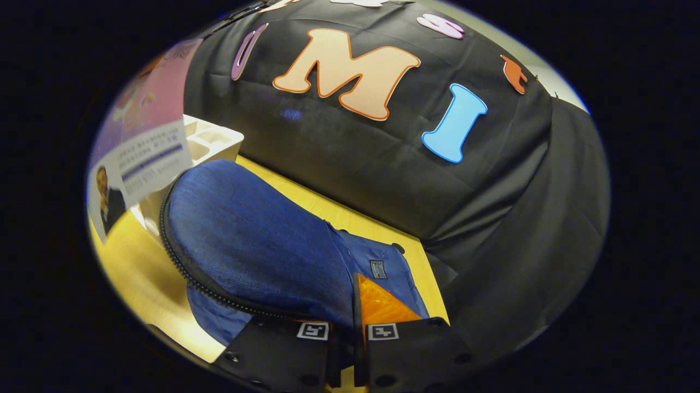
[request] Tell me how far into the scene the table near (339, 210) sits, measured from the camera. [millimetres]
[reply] Somewhere near 570 mm.
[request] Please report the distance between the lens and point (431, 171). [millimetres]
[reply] Maybe 501 mm.
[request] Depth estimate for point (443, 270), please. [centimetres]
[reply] Roughly 66.8 cm from the viewpoint.
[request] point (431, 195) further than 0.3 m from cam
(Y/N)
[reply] Y.
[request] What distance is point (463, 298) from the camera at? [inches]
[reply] 22.6 in, roughly.
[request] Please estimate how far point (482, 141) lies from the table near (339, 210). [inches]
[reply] About 21.9 in, straight-line.
